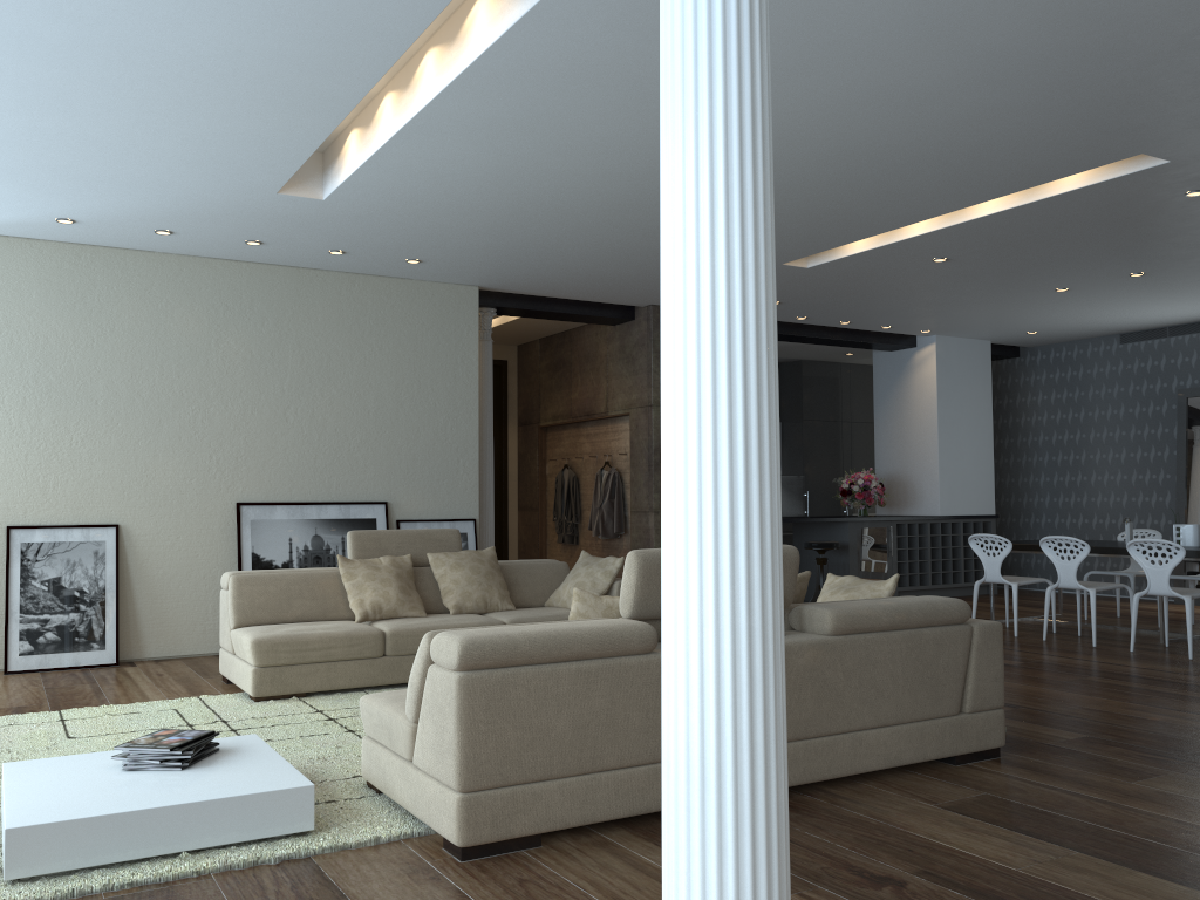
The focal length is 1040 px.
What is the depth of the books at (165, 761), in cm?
382.2
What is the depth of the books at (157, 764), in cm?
382.4
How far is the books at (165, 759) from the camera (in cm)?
382.3
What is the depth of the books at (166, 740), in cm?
382.7
